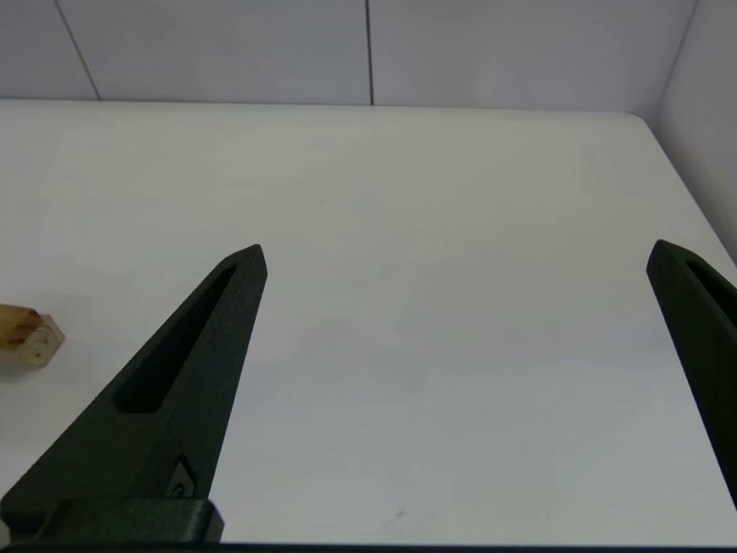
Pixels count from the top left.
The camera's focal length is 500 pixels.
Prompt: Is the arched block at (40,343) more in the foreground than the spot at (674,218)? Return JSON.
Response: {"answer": true}

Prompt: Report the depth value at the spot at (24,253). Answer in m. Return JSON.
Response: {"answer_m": 0.503}

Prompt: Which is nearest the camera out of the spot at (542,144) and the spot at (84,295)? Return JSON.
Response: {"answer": "spot at (84,295)"}

